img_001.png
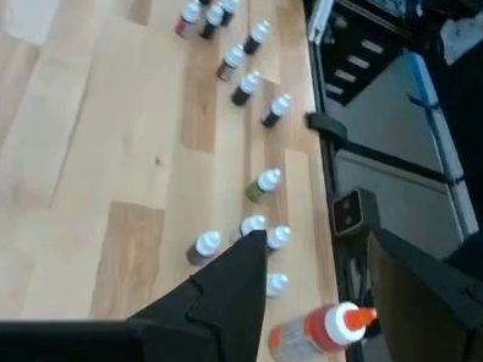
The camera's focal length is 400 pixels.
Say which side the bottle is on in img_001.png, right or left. Right
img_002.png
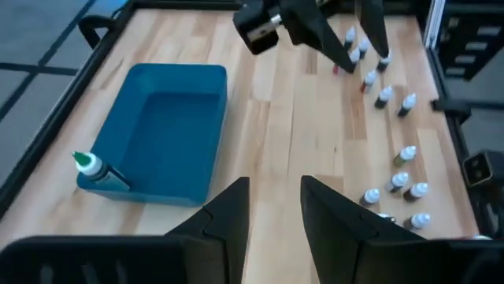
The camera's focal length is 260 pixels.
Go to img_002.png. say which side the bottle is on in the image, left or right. Left
